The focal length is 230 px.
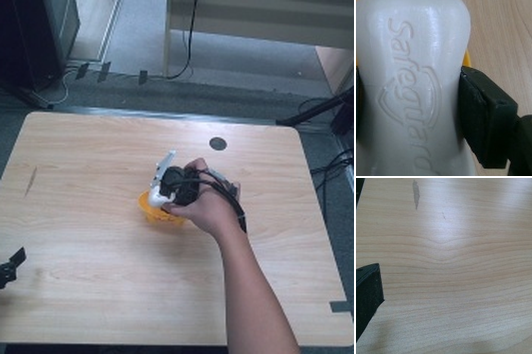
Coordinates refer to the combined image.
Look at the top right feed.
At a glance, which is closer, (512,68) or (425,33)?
(425,33)

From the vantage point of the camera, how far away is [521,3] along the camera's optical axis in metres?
0.202

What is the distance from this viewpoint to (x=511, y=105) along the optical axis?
0.076 metres

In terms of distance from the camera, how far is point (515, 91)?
199mm

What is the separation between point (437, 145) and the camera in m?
0.086

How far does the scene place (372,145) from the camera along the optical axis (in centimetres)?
8.3

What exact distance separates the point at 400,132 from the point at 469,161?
30 millimetres

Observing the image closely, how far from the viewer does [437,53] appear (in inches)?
3.32

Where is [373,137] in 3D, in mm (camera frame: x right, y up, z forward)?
(-26, -18, 83)

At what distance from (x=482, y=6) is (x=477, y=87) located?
12.1cm

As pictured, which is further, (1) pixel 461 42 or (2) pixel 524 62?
(2) pixel 524 62

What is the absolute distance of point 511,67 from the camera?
19.8 centimetres

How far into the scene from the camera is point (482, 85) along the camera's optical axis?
0.286 feet

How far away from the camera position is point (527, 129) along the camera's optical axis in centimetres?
7.3

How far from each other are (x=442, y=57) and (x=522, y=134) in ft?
0.115

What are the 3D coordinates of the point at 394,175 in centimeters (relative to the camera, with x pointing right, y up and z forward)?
(-1.8, -3.1, 8.2)

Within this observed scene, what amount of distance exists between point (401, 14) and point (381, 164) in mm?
54

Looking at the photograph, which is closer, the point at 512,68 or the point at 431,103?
the point at 431,103

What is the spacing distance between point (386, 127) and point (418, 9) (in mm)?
44

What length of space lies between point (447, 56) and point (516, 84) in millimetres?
125

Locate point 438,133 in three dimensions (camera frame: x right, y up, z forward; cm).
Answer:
(-0.3, -1.6, 8.6)
